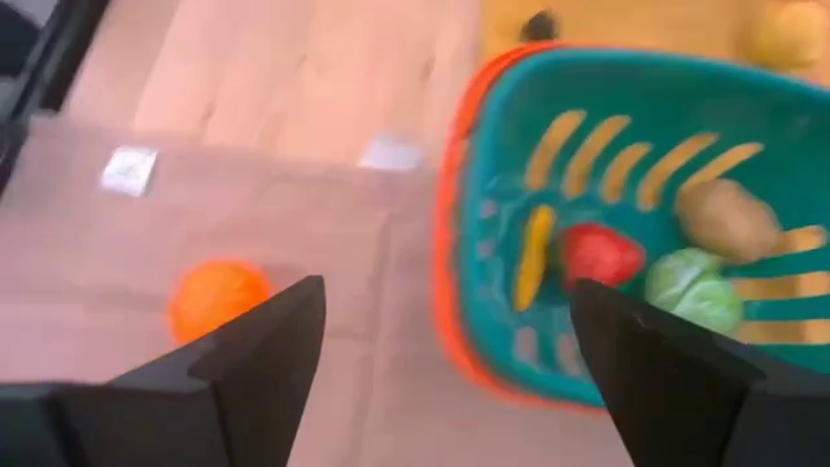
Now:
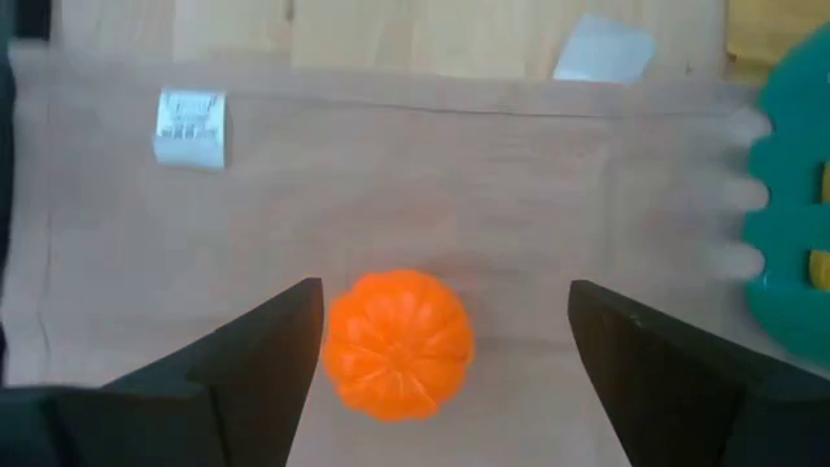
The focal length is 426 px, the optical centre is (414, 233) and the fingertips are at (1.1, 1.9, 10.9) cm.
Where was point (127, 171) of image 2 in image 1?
[79, 192]
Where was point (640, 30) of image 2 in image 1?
[414, 143]
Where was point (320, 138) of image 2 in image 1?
[210, 185]
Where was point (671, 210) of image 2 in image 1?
[422, 251]
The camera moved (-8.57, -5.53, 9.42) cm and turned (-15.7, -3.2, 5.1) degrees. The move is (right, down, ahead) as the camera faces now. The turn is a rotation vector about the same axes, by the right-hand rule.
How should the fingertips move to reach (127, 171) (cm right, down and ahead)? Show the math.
Same point in image 1: (79, 192)
Lens distortion: small
Corrected for the turn = (79, 192) rotated by (15.7, 3.2, -5.1) degrees = (91, 103)
Parallax in y = 103 - 171 = -68 px
Pixels from centre = 103 - 233 = -130 px
Depth = (focal length * move down - pixels from centre * move ahead) / parallax = (426 * (-5.53) - (-130) * 9.42) / (-68) = (-2355.78 - (-1224.6)) / (-68) = -1131.18 / (-68) = 16.6 cm
Right of the camera: about -11.4 cm
Down from the camera: about -2.5 cm
From the fingertips = (right, down, depth) - fingertips = (-11.4, -2.5, 16.6) - (1.1, 1.9, 10.9) = (-12.5, -4.4, 5.7) cm
Between the fingers? no
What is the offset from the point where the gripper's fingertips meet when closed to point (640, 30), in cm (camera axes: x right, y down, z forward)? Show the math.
Same point in image 1: (414, 143)
Lens distortion: small
Corrected for the turn = (414, 143) rotated by (15.7, 3.2, -5.1) degrees = (425, 9)
Parallax in x = 425 - 640 = -215 px
Pixels from centre = 425 - 414 = 11 px
Depth = (focal length * move right - pixels from centre * move ahead) / parallax = (426 * (-8.57) - 11 * 9.42) / (-215) = (-3650.82 - 103.62) / (-215) = -3754.44 / (-215) = 17.5 cm
Right of the camera: about 9.5 cm
Down from the camera: about -8.4 cm
From the fingertips = (right, down, depth) - fingertips = (9.5, -8.4, 17.5) - (1.1, 1.9, 10.9) = (8.4, -10.3, 6.6) cm
Between the fingers? no
